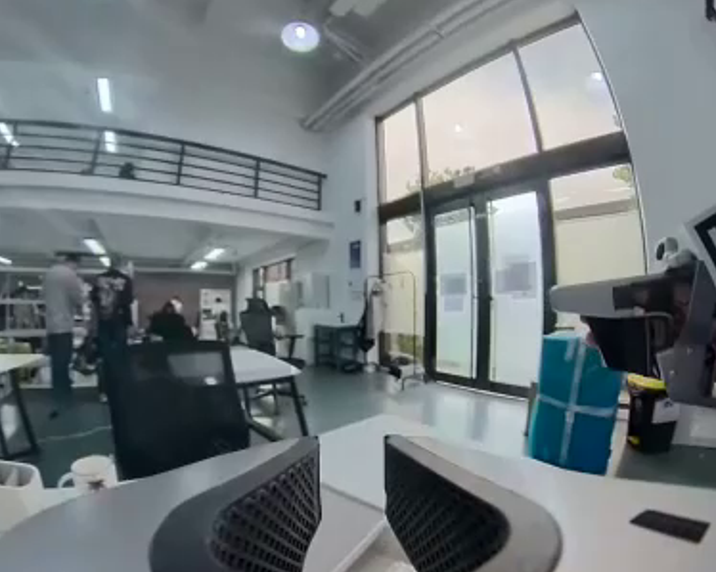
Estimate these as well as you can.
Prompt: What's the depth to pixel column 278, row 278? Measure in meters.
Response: Roughly 5.730 m.

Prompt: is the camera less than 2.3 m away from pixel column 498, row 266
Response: no

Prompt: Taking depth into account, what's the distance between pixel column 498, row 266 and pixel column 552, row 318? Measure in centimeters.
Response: Around 84.5 cm, point to point.

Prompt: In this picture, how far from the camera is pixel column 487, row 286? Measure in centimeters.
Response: Maybe 326.5 cm.

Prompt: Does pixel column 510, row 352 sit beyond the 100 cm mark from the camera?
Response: yes

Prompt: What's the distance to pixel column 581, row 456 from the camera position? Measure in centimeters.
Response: I'd say 137.2 cm.

